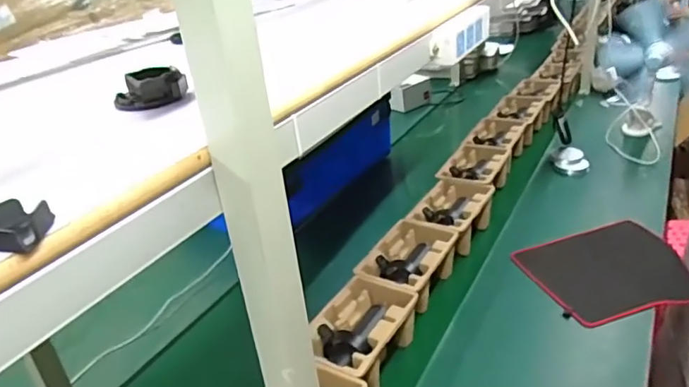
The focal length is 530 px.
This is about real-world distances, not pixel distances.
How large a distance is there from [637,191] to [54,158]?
4.796 feet

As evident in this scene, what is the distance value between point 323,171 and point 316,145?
0.299 feet

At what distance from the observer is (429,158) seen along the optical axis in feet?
7.138

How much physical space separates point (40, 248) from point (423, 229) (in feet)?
3.135

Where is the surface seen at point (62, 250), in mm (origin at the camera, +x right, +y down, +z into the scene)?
(-166, 34, 312)

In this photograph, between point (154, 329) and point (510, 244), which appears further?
point (510, 244)

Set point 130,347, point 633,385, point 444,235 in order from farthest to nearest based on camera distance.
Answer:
point 444,235 > point 130,347 > point 633,385

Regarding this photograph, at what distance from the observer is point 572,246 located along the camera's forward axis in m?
1.272

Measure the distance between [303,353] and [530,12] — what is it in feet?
8.604

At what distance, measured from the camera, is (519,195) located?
1.492 metres

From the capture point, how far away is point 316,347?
3.036 feet

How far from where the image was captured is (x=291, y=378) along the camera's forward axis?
0.497m

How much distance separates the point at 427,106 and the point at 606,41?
0.800 meters

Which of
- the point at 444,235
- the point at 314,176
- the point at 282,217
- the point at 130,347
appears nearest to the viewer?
the point at 282,217

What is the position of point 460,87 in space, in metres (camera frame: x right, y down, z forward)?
(0.506, -0.462, 2.291)

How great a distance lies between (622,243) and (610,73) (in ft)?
2.012

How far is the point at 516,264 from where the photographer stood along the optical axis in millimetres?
1204

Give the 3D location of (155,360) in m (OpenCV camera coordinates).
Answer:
(-0.388, 0.343, 1.088)

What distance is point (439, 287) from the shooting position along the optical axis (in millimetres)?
1171

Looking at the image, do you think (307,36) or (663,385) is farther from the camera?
(663,385)

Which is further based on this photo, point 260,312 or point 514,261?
point 514,261

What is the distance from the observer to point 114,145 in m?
0.450

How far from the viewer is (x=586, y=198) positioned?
1.480m
